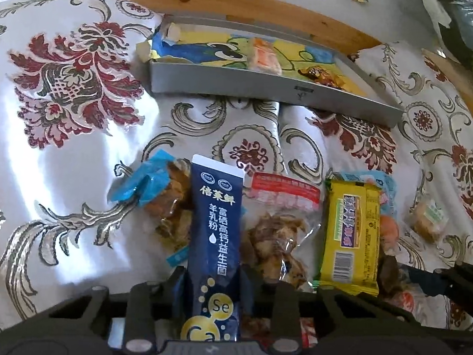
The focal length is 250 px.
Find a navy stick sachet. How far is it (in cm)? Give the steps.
Pixel: (216, 244)
Edge pixels: (190, 247), (239, 250)
Size in the image = √((239 − 190)² + (250 − 247)²) = 49 px
Actual size ≈ 3.1 cm
Depth = focal length × actual size / size in the image = 250 × 3.1 / 49 = 15.8 cm
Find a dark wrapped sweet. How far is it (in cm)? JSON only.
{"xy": [315, 73], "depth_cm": 31.9}
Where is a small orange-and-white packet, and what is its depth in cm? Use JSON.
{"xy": [264, 56], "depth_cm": 27.1}
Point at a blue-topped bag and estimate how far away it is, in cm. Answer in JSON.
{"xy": [157, 193], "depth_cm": 16.9}
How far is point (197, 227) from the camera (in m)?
0.156
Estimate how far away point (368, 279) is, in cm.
16.2
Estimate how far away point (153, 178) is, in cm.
16.8
